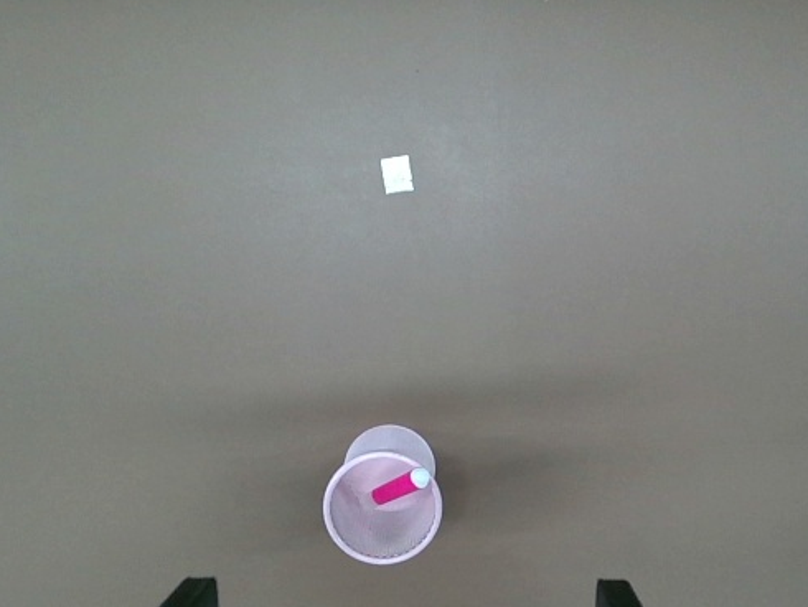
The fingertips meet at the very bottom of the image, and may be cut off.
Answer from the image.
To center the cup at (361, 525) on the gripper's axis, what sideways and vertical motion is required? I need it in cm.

6.3 centimetres left, then 11.4 centimetres down.

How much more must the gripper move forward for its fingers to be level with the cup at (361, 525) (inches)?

About 14.0 inches.

